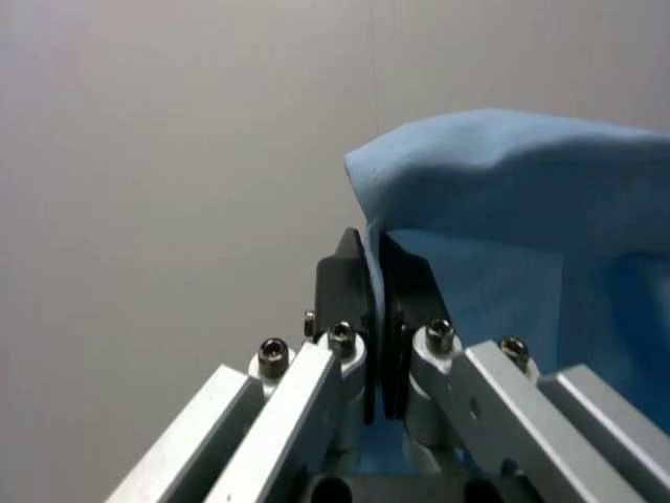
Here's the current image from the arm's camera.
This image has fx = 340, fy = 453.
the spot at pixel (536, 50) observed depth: 836 millimeters
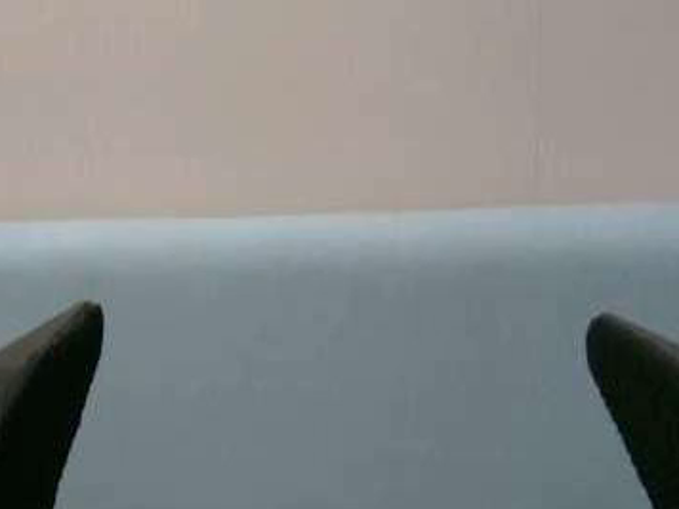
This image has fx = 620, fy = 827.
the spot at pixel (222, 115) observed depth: 806 millimeters
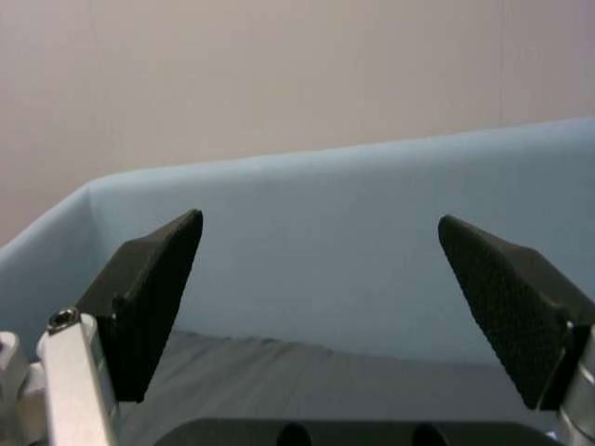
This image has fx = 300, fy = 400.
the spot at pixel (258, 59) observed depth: 795 millimeters
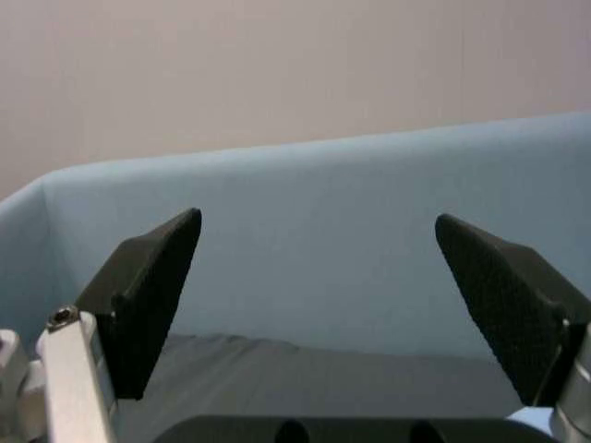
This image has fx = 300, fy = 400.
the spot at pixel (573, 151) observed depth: 534 millimeters
